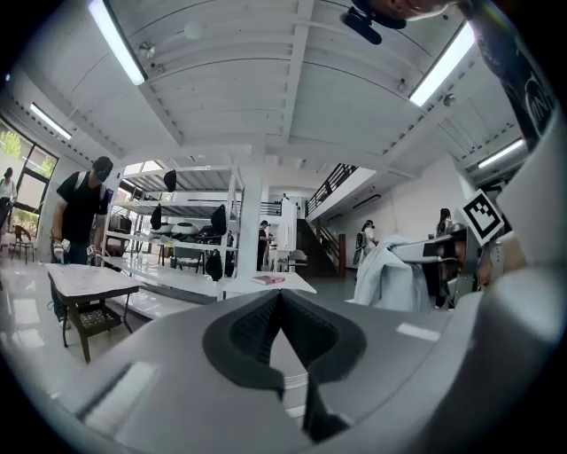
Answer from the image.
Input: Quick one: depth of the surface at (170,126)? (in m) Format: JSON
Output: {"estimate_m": 1.514}
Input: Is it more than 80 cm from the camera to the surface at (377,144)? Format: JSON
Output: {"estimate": true}
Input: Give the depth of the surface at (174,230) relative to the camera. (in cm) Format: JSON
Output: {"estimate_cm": 127.3}
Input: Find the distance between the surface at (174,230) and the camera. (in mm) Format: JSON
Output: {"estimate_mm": 1265}
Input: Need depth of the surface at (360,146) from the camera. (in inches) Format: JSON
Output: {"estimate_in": 82.8}
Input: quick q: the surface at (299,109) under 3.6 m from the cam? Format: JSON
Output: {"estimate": true}
